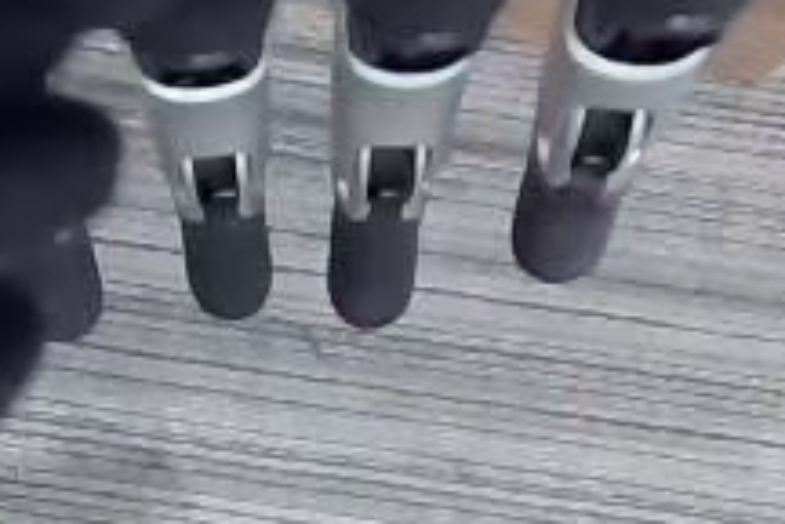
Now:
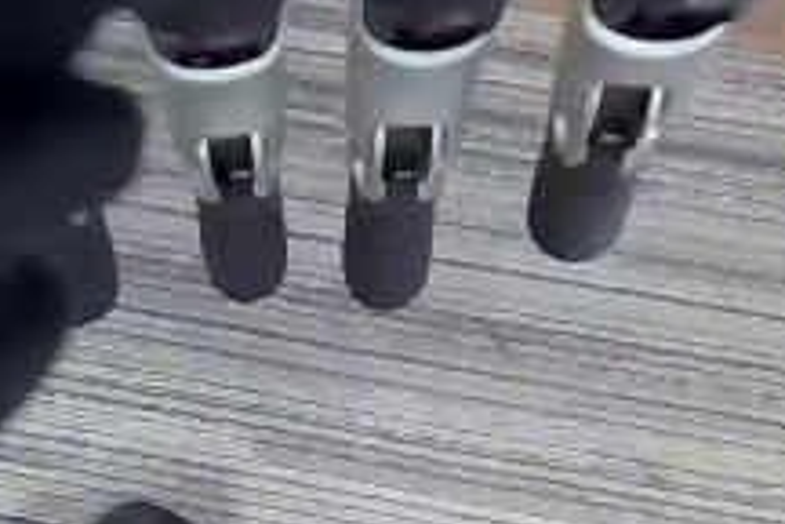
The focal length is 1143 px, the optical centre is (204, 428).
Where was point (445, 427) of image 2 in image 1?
[260, 432]
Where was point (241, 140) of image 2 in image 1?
moved
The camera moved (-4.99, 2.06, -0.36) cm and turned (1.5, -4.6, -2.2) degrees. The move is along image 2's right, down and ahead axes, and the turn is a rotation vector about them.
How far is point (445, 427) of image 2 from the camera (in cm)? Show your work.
In image 1: (260, 432)
Lens distortion: small
Corrected for the turn = (260, 432) rotated by (-1.5, 4.6, 2.2) degrees = (352, 466)
Disparity in x = 352 - 445 = -93 px
Pixels from centre = 352 - 204 = 148 px
Depth = (focal length * move right - pixels from centre * move ahead) / disparity = (1143 * (-4.99) - 148 * (-0.36)) / (-93) = (-5703.57 - (-53.28)) / (-93) = -5650.29 / (-93) = 60.8 cm
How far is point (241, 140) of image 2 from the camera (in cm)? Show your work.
In image 1: it moved, so can't triangulate
Estimated depth: about 17.1 cm
